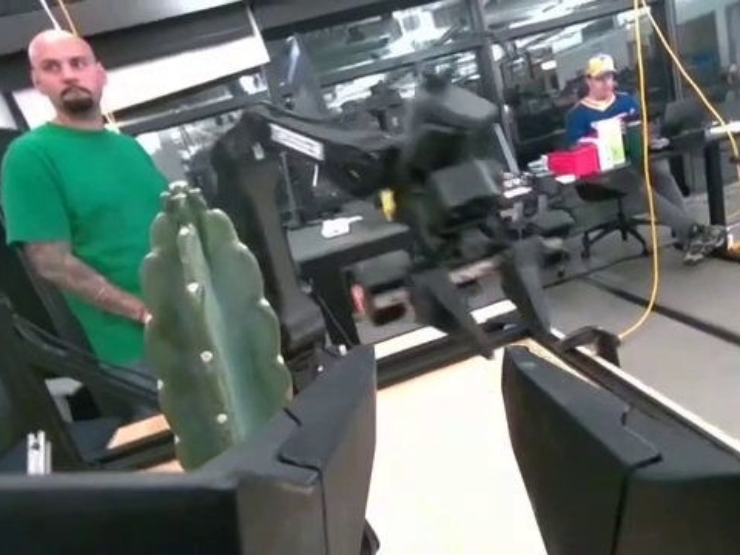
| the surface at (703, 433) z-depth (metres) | 0.46 |
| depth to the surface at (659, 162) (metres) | 2.78 |
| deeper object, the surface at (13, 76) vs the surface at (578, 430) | surface at (13, 76) |
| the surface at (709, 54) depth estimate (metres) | 4.06 |
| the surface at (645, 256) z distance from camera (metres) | 3.34 |
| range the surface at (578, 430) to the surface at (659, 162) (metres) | 3.25 |
